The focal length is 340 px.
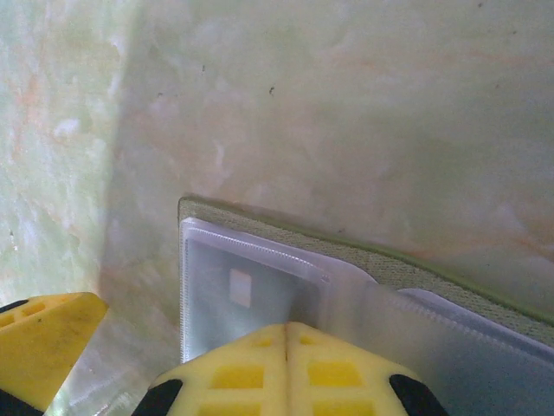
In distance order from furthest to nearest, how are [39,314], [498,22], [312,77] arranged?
[39,314] > [312,77] > [498,22]

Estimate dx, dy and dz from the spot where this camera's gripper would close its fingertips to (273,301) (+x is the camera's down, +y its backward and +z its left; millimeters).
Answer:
(-8, -12, 4)

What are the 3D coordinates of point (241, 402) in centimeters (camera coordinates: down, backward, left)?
(3.4, -5.8, 0.7)

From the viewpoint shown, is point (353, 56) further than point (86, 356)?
No

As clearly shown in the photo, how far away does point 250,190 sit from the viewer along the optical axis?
107 mm

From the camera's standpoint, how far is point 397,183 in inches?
3.14

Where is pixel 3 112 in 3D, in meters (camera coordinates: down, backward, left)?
(-0.064, -0.221, 0.183)

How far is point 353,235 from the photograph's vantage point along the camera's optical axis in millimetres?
89

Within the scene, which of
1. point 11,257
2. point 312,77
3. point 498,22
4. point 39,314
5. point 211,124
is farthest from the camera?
point 11,257

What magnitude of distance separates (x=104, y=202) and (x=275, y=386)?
0.453 ft

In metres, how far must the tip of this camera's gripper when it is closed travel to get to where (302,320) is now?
0.009

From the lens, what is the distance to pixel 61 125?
0.574 feet

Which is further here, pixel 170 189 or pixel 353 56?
pixel 170 189

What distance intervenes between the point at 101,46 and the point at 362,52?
0.117 metres

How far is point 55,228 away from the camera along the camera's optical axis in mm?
206

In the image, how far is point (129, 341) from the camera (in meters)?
0.178

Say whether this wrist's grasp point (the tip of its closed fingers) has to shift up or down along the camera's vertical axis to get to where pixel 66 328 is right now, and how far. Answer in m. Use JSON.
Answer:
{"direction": "down", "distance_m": 0.025}

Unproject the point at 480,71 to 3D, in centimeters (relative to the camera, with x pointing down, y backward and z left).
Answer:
(-2.7, -6.6, -4.0)

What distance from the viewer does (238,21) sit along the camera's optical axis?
3.82 inches

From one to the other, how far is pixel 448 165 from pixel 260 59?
58 millimetres

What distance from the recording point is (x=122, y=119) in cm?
14.1

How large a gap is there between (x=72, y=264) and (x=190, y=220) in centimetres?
12.4

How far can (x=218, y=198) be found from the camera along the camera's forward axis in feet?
0.382

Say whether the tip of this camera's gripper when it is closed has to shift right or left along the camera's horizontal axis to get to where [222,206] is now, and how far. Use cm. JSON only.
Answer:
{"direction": "left", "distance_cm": 2.1}

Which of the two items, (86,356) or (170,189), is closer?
(170,189)

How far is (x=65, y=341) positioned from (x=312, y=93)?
0.177 meters

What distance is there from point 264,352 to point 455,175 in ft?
0.186
